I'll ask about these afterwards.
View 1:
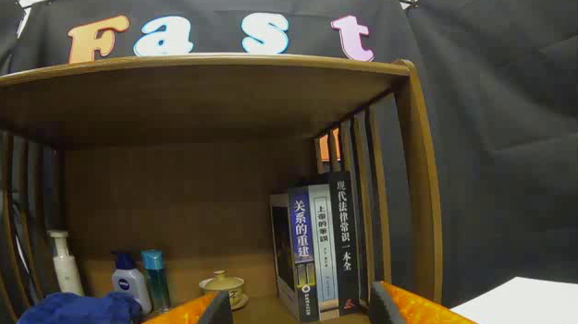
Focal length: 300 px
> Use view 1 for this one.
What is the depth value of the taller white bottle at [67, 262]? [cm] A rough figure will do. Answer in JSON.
{"result_cm": 40}
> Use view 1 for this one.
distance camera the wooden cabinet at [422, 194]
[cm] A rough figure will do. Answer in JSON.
{"result_cm": 30}
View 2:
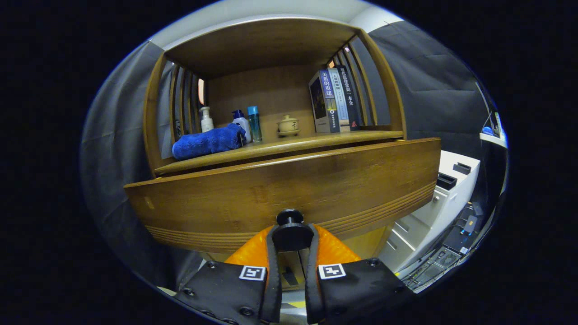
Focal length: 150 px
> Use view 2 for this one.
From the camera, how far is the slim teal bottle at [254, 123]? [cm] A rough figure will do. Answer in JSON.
{"result_cm": 48}
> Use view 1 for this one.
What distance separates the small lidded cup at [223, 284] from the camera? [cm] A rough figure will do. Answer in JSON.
{"result_cm": 48}
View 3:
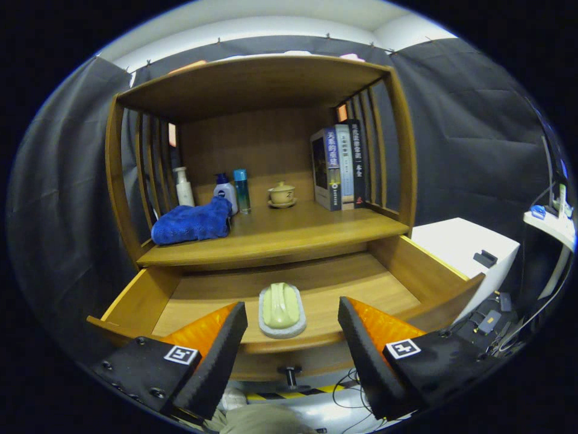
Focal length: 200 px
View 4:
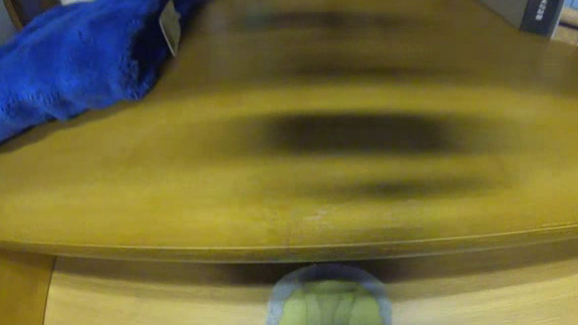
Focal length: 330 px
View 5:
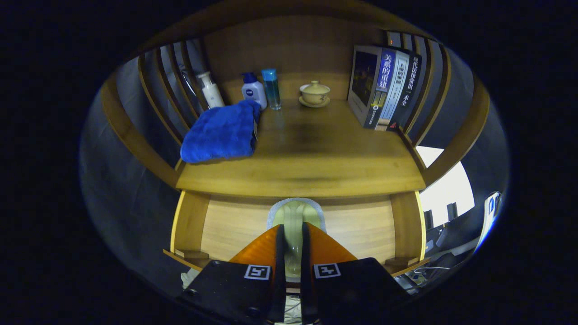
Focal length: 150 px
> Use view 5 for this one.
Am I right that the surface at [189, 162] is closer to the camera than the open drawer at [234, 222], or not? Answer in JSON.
{"result": true}
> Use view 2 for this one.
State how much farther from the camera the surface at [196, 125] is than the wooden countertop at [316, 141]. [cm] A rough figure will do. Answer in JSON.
{"result_cm": 18}
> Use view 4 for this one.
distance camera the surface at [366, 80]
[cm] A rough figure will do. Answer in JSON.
{"result_cm": 16}
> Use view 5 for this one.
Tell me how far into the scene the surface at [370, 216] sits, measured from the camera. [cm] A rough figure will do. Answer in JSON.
{"result_cm": 31}
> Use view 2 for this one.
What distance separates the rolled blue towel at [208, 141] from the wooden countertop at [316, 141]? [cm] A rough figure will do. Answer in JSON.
{"result_cm": 23}
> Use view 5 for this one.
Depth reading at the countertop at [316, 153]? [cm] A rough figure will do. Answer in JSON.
{"result_cm": 29}
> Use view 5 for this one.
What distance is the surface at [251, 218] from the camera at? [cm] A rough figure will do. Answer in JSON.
{"result_cm": 33}
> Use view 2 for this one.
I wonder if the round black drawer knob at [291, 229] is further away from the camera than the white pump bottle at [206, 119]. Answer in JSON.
{"result": false}
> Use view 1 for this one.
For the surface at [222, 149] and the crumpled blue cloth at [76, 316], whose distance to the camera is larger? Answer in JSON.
{"result": "surface at [222, 149]"}
